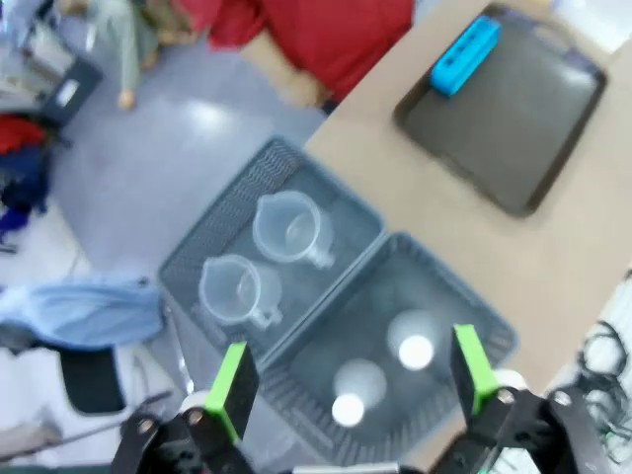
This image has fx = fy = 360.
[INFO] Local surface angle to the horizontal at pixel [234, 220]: 86 deg
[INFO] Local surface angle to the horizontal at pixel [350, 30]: 81 deg
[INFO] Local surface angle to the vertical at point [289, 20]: 7 deg
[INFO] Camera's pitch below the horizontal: 73 deg
